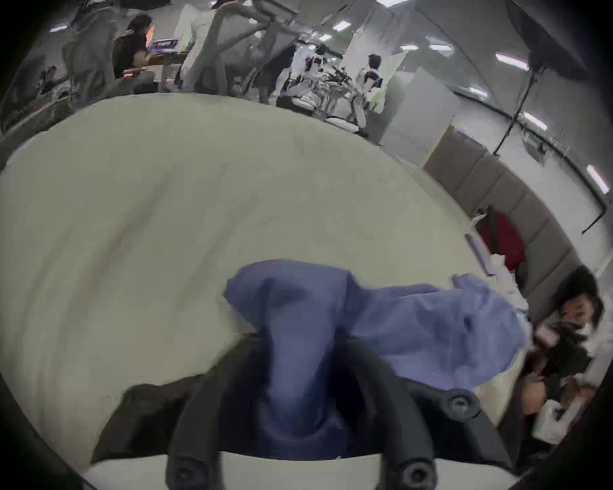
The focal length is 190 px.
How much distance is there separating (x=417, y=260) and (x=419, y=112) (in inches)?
126.43

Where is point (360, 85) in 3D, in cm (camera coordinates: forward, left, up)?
(190.2, -73.4, 214.9)

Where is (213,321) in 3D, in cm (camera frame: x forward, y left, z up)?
(9.3, 5.2, -4.3)

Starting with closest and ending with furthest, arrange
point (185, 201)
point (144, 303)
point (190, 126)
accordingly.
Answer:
1. point (144, 303)
2. point (185, 201)
3. point (190, 126)

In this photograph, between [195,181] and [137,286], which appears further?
[195,181]

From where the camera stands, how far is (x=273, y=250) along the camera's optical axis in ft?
0.481

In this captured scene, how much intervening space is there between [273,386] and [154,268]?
0.100 meters

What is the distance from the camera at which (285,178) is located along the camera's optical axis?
23.4 centimetres

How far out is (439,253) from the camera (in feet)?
0.899

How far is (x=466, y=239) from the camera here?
0.423 metres

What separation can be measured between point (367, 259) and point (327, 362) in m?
0.124

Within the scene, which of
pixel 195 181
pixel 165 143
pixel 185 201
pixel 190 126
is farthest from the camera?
pixel 190 126

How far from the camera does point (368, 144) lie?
70.5 centimetres

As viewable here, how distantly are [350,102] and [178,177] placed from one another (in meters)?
3.078

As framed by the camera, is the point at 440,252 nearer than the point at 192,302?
No

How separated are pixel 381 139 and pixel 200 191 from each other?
317.3cm

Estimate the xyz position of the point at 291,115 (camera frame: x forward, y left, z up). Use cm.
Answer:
(59.7, 5.5, 47.6)

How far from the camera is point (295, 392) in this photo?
67 millimetres

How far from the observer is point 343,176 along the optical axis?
318mm

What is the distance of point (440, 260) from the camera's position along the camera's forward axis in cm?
25.8

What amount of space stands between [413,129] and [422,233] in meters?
3.123

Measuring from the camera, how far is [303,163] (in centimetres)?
29.3

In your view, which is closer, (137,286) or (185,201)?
(137,286)
